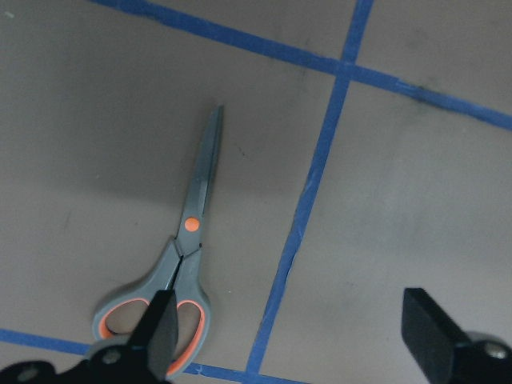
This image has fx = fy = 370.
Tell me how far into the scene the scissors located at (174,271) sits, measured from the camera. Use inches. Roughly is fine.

10 in

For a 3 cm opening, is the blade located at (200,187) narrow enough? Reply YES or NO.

YES

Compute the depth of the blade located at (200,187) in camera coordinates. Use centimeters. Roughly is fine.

24 cm

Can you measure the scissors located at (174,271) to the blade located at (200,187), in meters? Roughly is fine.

0.06 m

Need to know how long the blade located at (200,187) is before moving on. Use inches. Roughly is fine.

4 in

